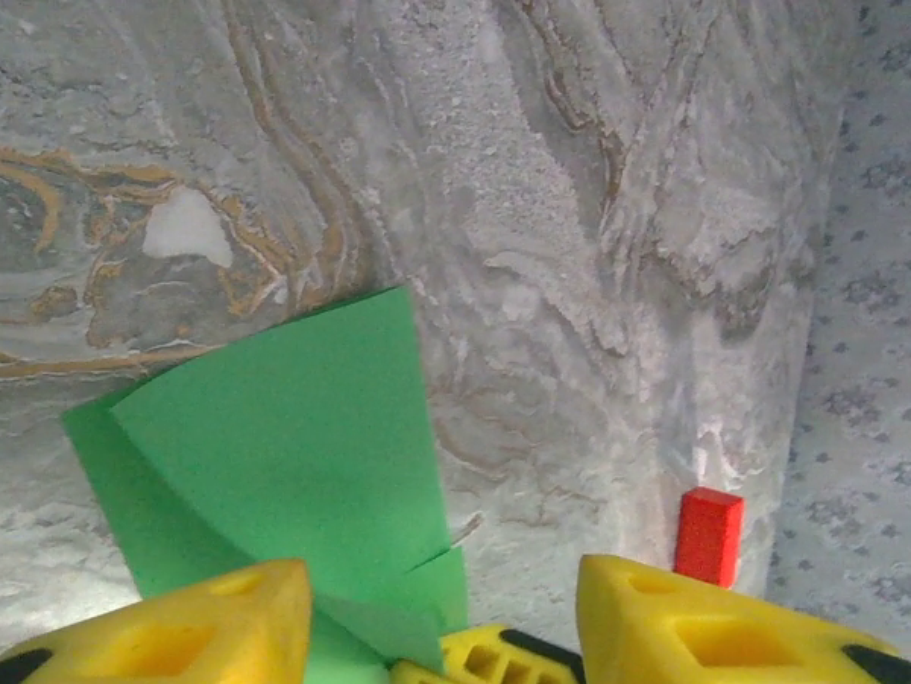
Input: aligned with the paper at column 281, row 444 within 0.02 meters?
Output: nope
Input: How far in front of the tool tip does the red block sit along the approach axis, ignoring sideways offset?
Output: 0.228 meters
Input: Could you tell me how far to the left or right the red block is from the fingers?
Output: right: 0.172 meters
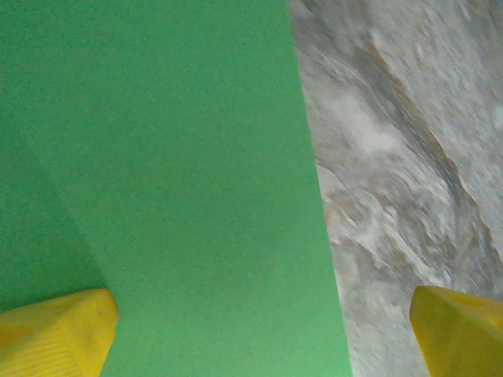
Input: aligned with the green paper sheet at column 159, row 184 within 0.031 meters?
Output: nope
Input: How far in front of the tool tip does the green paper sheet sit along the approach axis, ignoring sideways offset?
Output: 0.017 meters
